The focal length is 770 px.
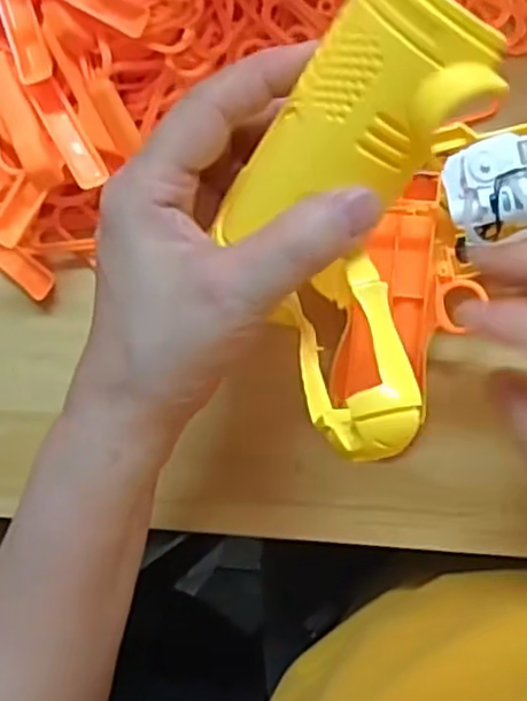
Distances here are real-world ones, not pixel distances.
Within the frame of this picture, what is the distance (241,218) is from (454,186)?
0.101 meters

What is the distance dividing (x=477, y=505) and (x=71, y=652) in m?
0.178

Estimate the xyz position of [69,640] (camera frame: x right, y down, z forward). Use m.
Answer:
(-0.068, 0.105, 0.288)

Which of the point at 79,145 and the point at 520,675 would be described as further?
the point at 79,145

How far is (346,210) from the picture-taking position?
0.775 ft

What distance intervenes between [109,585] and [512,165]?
230 millimetres

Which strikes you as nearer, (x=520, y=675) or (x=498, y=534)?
(x=520, y=675)

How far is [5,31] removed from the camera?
34.9cm

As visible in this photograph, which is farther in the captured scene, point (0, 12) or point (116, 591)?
point (0, 12)

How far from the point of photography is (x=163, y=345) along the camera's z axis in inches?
9.65

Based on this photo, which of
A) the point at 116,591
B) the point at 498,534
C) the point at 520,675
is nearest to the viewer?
the point at 520,675

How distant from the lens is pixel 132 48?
1.165ft

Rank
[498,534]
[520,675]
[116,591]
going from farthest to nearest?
[498,534], [116,591], [520,675]

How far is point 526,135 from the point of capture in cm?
31.2

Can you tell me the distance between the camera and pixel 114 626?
310mm

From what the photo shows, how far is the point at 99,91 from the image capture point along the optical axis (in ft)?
1.140

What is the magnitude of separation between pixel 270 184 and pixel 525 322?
9.9 centimetres

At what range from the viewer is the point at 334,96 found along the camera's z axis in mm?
234

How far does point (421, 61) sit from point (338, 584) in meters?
0.349

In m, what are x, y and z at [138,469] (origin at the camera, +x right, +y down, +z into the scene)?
(-0.041, 0.041, 0.268)

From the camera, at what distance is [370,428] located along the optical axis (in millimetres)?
234

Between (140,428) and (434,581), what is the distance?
0.590 ft

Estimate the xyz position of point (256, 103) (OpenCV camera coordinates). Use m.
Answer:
(-0.001, -0.082, 0.258)
